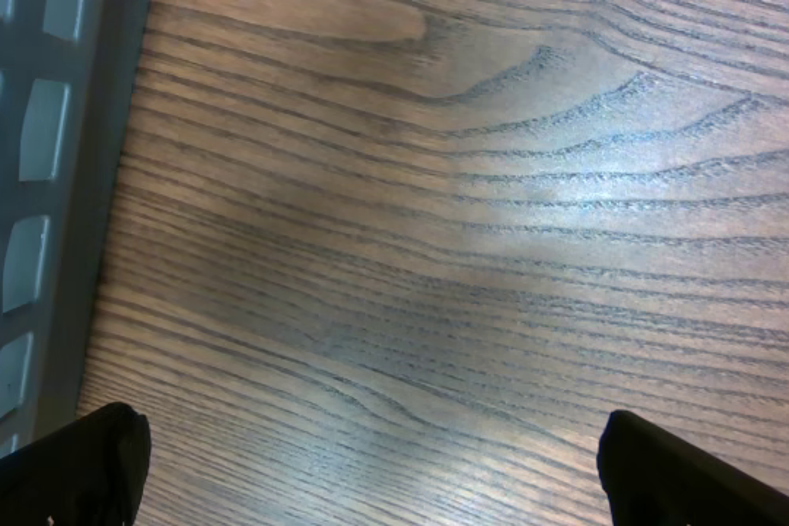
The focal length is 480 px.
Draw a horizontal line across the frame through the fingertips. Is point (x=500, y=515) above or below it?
In the frame, point (x=500, y=515) is below the fingertips.
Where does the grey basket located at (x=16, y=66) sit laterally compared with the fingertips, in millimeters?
From here, 77 millimeters to the left.
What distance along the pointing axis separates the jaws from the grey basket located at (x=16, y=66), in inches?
Roughly 1.7 inches ahead of the tips.
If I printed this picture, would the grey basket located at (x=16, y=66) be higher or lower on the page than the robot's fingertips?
The grey basket located at (x=16, y=66) is higher in the picture.
